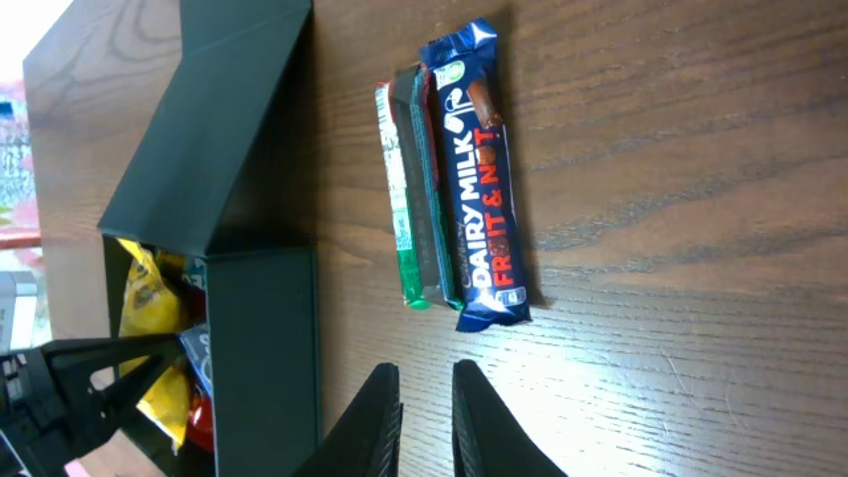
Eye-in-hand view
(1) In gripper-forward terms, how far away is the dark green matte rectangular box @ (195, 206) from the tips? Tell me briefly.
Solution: 18.5 cm.
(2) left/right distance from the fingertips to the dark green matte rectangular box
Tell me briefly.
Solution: 14.5 cm to the left, approximately.
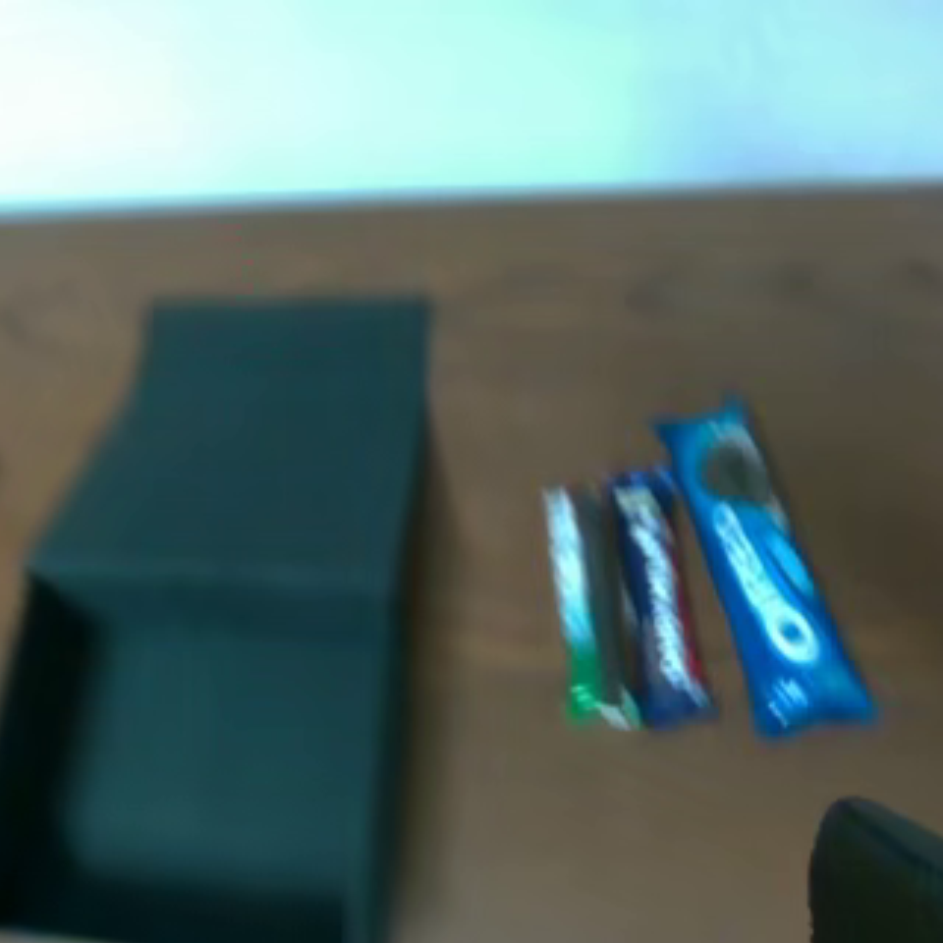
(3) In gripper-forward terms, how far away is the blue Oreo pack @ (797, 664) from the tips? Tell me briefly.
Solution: 32.6 cm.
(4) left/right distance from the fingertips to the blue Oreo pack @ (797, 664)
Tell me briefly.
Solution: 22.5 cm to the right, approximately.
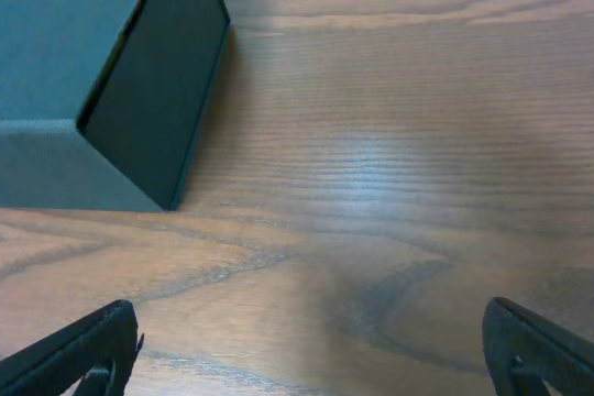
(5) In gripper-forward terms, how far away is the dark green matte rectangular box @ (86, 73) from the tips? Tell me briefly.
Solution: 9.1 cm.
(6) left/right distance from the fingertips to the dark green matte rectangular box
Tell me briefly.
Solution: 9.6 cm to the left, approximately.
